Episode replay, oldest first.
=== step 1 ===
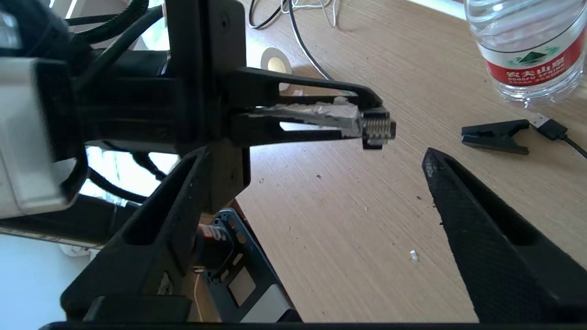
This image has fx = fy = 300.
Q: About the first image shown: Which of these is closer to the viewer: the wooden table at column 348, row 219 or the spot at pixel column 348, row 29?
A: The wooden table at column 348, row 219.
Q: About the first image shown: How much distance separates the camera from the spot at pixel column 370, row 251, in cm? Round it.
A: 36 centimeters.
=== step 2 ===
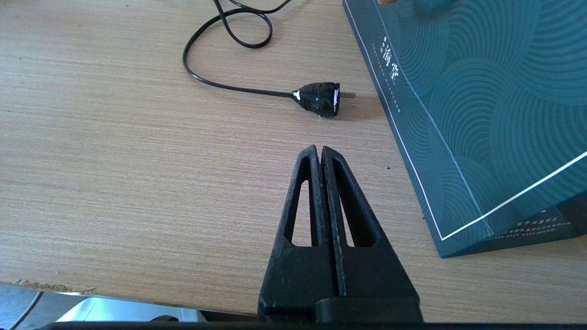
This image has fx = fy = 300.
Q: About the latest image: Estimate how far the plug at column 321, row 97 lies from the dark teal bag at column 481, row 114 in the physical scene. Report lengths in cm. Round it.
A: 13 centimeters.
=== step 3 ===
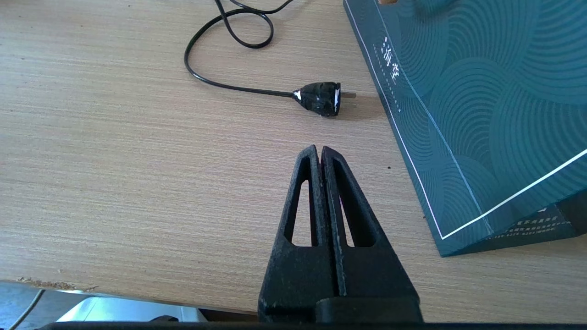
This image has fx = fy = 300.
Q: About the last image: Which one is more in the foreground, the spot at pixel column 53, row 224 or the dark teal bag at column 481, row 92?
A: The dark teal bag at column 481, row 92.
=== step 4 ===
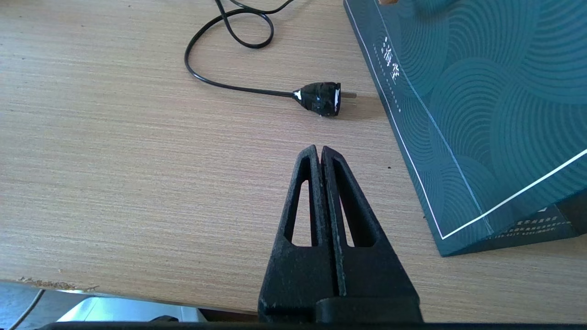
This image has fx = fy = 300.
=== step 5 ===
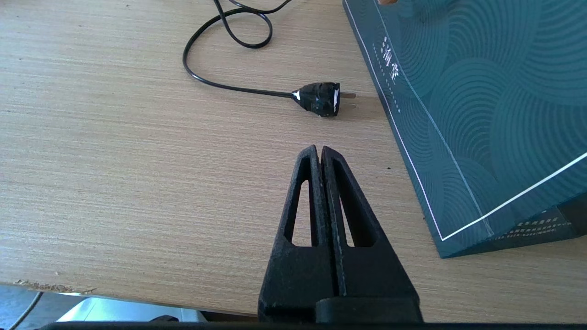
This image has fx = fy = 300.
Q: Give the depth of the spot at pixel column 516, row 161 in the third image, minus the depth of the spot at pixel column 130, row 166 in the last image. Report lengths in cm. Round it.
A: -11 centimeters.
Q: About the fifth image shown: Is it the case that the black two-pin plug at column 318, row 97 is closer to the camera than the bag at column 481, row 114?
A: No.
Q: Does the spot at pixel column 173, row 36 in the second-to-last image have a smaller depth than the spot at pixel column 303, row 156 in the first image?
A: Yes.
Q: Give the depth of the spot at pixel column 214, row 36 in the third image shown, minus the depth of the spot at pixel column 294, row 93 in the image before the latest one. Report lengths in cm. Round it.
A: 6 centimeters.
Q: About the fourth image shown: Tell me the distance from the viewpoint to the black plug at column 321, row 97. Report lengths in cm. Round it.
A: 26 centimeters.
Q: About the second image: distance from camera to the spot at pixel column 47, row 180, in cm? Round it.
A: 24 centimeters.
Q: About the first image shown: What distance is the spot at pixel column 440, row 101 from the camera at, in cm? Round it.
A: 34 centimeters.
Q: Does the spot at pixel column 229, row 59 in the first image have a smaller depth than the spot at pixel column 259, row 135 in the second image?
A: Yes.
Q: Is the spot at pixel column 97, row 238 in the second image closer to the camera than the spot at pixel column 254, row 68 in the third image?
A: Yes.
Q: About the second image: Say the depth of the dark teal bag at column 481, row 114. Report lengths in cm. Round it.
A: 16 centimeters.
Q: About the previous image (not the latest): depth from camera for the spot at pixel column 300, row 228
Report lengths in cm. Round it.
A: 23 centimeters.
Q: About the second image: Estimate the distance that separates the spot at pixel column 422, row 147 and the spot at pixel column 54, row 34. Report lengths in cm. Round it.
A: 40 centimeters.
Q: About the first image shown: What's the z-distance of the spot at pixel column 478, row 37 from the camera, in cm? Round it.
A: 21 centimeters.
